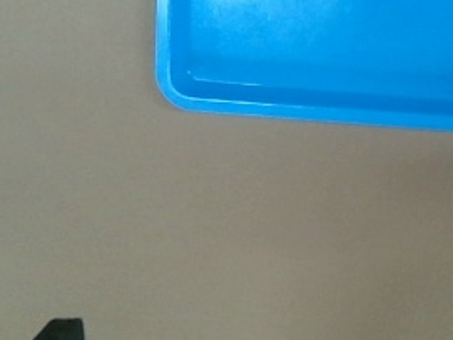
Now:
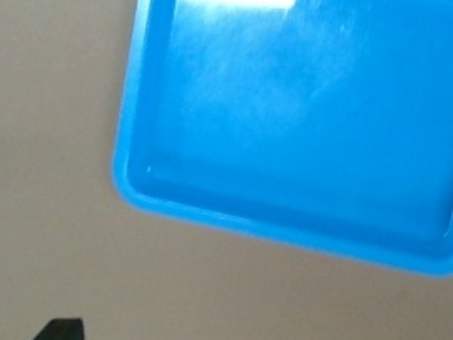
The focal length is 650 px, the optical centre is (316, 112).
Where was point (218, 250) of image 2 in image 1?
[266, 141]
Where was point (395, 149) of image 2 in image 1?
[424, 19]
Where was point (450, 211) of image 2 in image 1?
out of view
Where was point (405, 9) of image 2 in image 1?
out of view
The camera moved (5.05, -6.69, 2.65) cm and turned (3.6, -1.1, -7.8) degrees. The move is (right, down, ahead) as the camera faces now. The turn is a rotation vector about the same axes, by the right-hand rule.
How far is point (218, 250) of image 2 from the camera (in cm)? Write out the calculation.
Match in image 1: (266, 141)
Lens distortion: small
Without the rotation = (266, 141) rotated by (-3.6, 1.1, 7.8) degrees = (272, 176)
Disparity in y = 176 - 250 = -74 px
Pixels from centre = 176 - 112 = 64 px
Depth = (focal length * move down - pixels from centre * move ahead) / disparity = (650 * (-6.69) - 64 * 2.65) / (-74) = (-4348.5 - 169.6) / (-74) = -4518.1 / (-74) = 61.1 cm
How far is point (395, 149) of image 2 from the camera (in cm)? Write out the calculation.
Match in image 1: (424, 19)
Lens distortion: small
Without the rotation = (424, 19) rotated by (-3.6, 1.1, 7.8) degrees = (445, 76)
Disparity in y = 76 - 149 = -73 px
Pixels from centre = 76 - 112 = -36 px
Depth = (focal length * move down - pixels from centre * move ahead) / disparity = (650 * (-6.69) - (-36) * 2.65) / (-73) = (-4348.5 - (-95.4)) / (-73) = -4253.1 / (-73) = 58.3 cm
